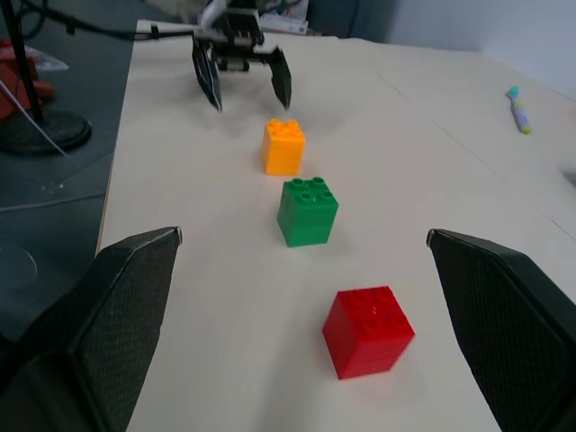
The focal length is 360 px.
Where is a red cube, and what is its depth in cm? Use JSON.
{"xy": [366, 330], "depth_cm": 16.3}
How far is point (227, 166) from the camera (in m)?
0.316
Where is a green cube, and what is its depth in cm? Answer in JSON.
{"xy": [307, 209], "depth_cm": 23.2}
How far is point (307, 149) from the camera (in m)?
0.362
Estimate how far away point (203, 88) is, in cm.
35.3
